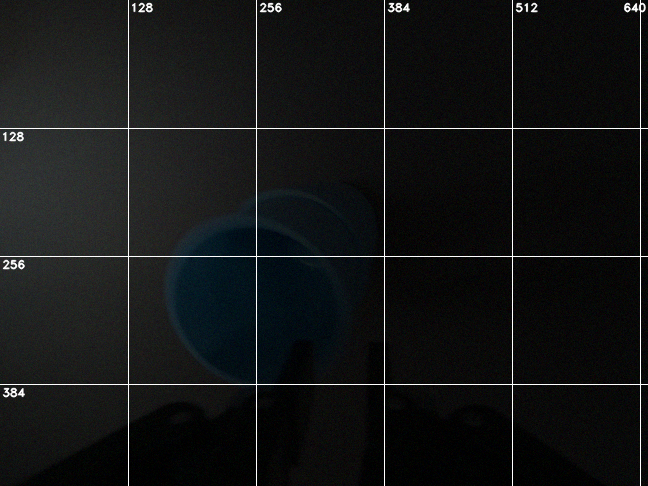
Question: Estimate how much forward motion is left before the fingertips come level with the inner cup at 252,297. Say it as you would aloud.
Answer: Eight centimetres

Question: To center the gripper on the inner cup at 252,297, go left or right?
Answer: Left

